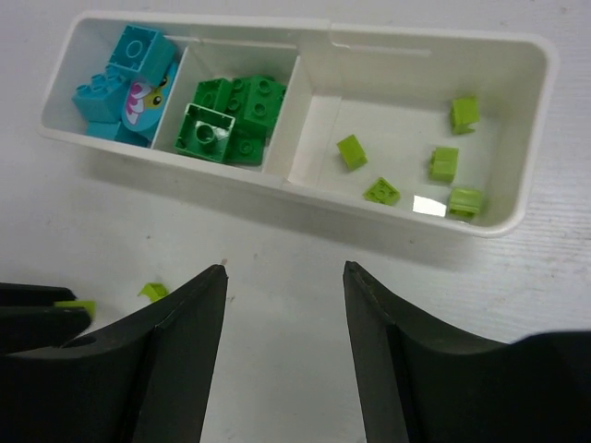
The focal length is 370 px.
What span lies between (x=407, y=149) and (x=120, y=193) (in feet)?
0.75

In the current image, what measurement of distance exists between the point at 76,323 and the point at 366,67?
222 mm

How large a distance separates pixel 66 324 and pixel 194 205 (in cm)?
11.7

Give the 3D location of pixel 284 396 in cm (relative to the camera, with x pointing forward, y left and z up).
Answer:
(23.1, 0.8, -10.9)

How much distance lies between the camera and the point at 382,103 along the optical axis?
24.3cm

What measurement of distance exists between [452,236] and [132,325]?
0.612 feet

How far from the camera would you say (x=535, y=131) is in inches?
6.25

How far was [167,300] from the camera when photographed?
103mm

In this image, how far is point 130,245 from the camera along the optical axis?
0.29 metres

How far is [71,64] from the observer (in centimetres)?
26.5

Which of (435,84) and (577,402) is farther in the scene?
(435,84)

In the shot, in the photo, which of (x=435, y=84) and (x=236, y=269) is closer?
(x=435, y=84)

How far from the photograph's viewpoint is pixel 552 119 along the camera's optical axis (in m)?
0.21

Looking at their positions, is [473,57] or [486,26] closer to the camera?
[473,57]

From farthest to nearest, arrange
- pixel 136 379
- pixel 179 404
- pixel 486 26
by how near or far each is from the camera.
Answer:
pixel 486 26 → pixel 179 404 → pixel 136 379

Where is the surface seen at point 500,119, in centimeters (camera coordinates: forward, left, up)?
(21.5, -12.1, 6.2)

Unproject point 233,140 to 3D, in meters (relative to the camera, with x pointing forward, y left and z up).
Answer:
(0.253, 0.044, 0.058)

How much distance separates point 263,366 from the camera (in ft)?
0.78

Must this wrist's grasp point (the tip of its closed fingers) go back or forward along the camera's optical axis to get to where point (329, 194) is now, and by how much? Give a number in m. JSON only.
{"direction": "forward", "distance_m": 0.036}

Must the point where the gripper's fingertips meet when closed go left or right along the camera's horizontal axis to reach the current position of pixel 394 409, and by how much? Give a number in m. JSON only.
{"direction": "right", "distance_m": 0.025}

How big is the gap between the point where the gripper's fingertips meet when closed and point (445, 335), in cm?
8.3

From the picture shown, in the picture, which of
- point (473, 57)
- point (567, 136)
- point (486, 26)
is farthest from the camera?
point (486, 26)

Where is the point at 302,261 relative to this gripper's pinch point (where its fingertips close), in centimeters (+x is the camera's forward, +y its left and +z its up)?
(9.4, -0.9, -0.6)

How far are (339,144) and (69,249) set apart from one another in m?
0.24

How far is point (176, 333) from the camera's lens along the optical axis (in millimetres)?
89

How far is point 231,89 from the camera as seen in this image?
0.849 ft

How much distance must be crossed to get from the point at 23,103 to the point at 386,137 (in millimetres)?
358
